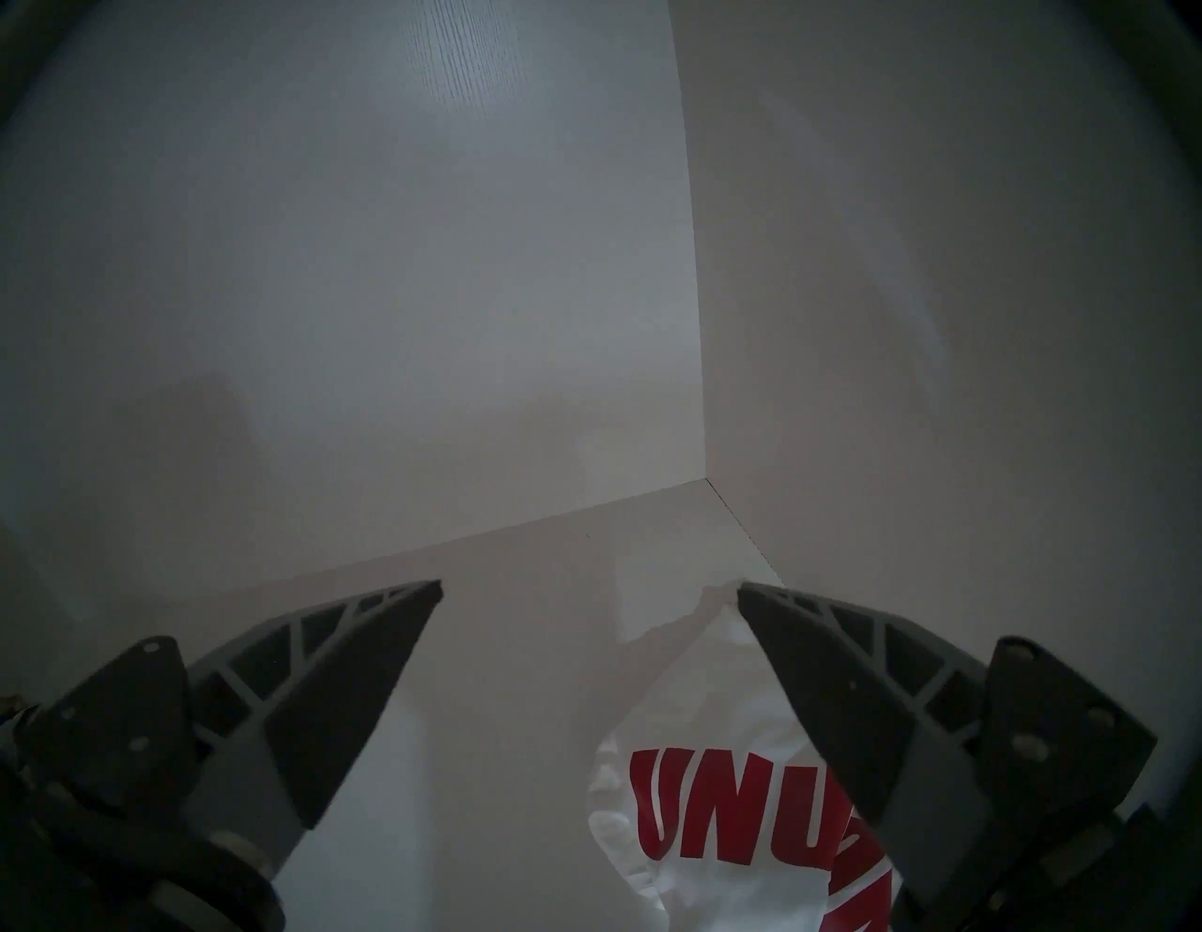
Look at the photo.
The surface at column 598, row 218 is 0.311 m above the shelf.
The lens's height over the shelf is 0.338 m.
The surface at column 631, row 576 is 0.000 m above the shelf.
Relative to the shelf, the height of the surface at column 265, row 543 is 0.058 m.
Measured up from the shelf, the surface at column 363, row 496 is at 0.089 m.
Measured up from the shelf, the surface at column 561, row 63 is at 0.438 m.
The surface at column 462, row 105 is 0.419 m above the shelf.
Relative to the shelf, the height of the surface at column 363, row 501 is 0.083 m.
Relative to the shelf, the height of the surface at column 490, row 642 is 0.000 m.
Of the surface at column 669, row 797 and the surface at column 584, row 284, the surface at column 669, row 797 is lower.
